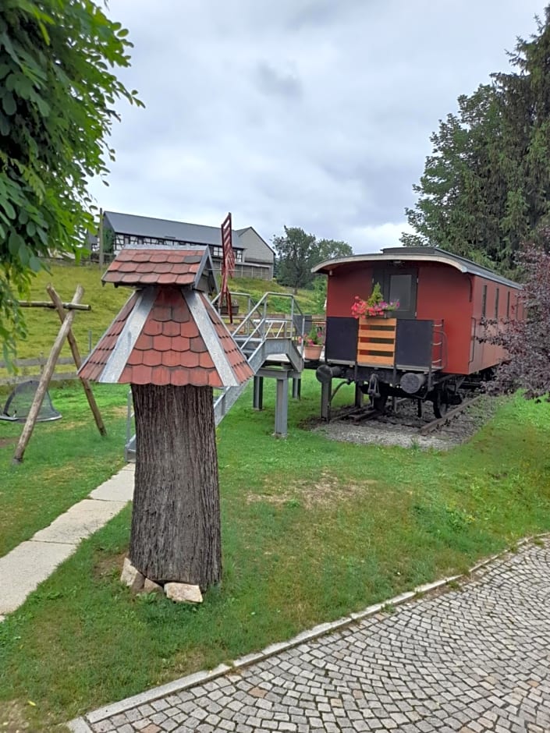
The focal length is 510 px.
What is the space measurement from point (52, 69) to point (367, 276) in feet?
30.4

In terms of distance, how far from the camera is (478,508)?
6312 mm

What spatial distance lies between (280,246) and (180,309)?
73552 mm

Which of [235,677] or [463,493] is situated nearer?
[235,677]

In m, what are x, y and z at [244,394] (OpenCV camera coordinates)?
(-0.83, 0.78, 14.01)

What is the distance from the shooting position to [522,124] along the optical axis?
80.1 ft

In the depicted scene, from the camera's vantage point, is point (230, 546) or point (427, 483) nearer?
point (230, 546)

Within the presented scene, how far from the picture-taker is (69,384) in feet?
48.0

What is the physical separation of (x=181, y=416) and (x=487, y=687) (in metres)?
2.68

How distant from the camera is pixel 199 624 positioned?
3.55m

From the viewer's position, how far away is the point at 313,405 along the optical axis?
13227 millimetres

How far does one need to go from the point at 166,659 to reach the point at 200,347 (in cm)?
202

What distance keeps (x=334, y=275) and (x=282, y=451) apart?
5173mm

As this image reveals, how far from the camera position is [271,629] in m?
3.58

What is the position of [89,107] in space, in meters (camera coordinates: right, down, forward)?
(-1.13, -1.58, 3.12)

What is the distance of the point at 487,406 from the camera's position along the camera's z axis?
13.9 meters

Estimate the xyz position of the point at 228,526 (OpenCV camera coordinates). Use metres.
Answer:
(-0.47, 1.61, 5.15)

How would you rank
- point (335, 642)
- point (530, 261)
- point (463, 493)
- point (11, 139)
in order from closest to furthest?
point (11, 139) < point (335, 642) < point (463, 493) < point (530, 261)

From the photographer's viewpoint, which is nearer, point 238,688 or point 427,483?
point 238,688

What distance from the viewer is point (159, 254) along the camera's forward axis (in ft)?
12.8

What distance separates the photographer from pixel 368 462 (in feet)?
25.6

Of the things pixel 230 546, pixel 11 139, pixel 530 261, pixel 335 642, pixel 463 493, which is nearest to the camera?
pixel 11 139

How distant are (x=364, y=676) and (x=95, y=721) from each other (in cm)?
159
